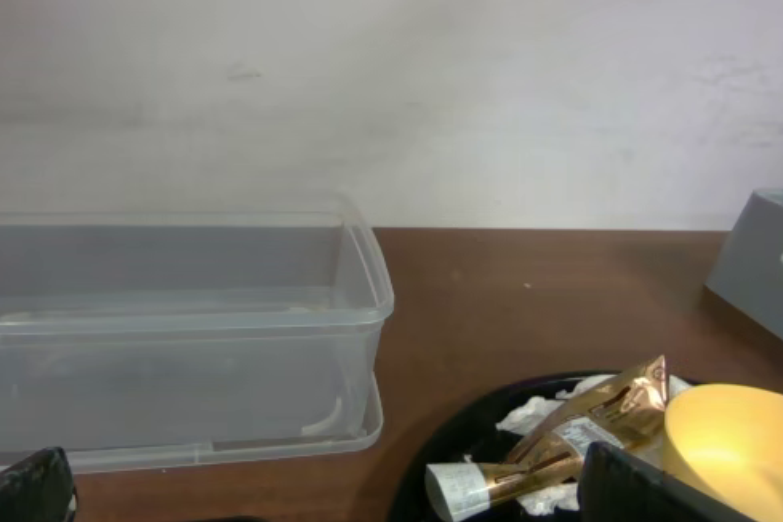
how far to the yellow bowl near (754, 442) from the fingertips
Roughly is fine. Tell me briefly. The yellow bowl sits 34 centimeters from the gripper's fingertips.
